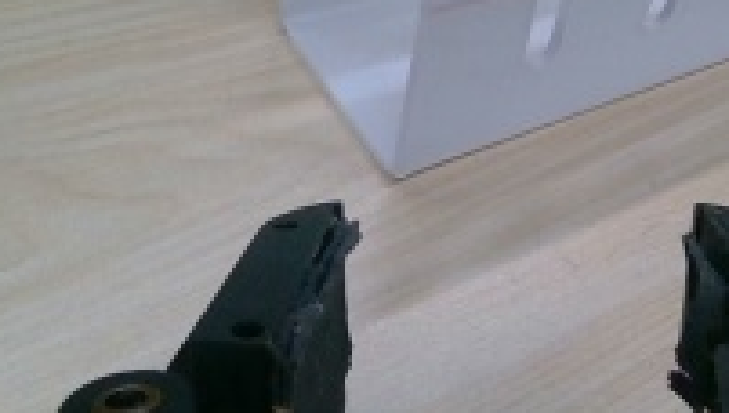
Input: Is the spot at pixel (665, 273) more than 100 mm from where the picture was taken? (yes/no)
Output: yes
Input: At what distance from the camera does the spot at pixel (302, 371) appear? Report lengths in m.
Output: 0.078
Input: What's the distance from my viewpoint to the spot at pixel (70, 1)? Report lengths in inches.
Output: 9.0
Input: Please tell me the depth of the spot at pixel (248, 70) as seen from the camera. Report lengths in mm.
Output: 218
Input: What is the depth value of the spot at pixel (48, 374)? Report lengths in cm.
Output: 15.9
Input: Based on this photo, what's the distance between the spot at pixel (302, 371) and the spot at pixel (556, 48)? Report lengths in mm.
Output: 130
